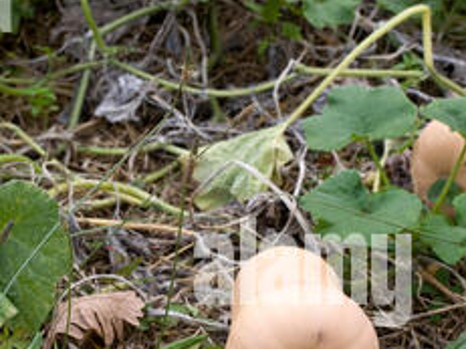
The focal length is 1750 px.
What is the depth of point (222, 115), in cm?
185.0
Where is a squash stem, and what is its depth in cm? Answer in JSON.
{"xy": [370, 43], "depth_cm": 176.8}
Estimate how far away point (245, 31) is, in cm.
193.8
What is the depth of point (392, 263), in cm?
162.9
